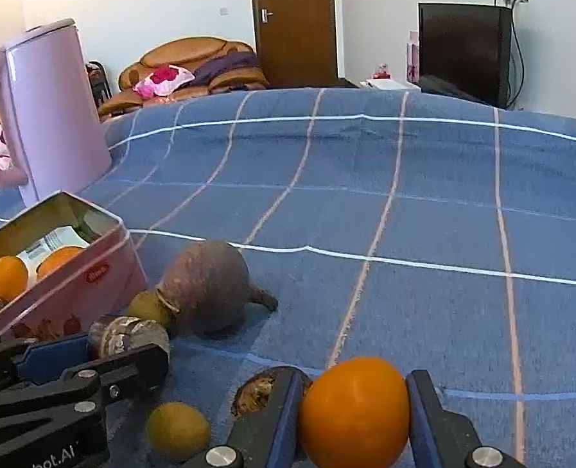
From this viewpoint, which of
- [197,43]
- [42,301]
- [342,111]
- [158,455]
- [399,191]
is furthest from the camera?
[197,43]

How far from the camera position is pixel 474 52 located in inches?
55.60

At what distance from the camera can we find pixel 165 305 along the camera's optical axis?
0.647 ft

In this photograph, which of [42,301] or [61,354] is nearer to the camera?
[61,354]

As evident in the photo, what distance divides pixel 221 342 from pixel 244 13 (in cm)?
425.8

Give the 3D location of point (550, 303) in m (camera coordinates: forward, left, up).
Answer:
(0.185, -0.147, -0.037)

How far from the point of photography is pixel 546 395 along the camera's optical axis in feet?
0.446

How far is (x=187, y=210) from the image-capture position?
336 millimetres

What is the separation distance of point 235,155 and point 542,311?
31.7 centimetres

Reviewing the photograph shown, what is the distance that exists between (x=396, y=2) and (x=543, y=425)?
2.974 meters

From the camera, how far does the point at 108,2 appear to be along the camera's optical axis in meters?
3.377

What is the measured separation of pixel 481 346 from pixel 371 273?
82mm

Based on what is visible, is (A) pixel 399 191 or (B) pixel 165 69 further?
(B) pixel 165 69

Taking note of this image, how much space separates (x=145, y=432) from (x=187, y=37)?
168.40 inches

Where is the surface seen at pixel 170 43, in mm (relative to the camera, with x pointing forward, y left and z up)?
(3516, 1226, 1914)

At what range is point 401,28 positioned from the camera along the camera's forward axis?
243.5 centimetres

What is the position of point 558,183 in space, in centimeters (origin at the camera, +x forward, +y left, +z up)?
(27.8, -22.7, 5.0)

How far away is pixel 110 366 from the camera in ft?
0.450

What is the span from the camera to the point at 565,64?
106.7cm

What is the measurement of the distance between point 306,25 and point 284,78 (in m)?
0.642

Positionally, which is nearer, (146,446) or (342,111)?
(146,446)

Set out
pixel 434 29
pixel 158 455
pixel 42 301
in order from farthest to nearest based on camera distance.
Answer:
pixel 434 29
pixel 42 301
pixel 158 455

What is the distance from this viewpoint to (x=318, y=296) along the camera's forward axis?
0.220m
